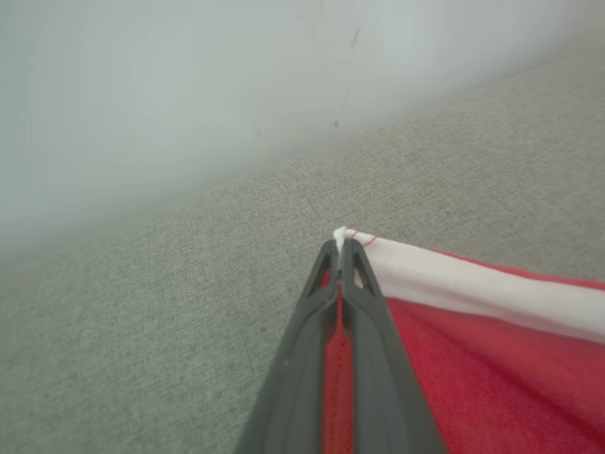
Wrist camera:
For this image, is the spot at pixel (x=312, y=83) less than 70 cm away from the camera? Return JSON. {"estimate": true}
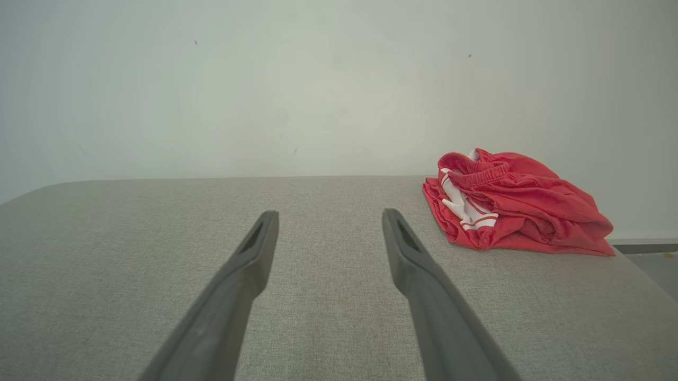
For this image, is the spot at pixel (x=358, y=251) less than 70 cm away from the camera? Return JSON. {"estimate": true}
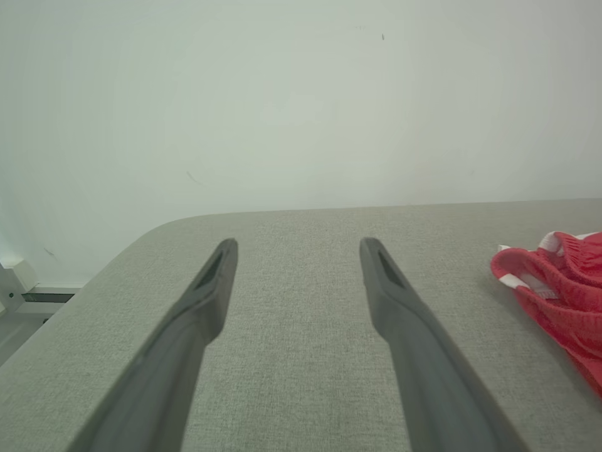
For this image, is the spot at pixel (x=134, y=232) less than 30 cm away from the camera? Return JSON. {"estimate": false}
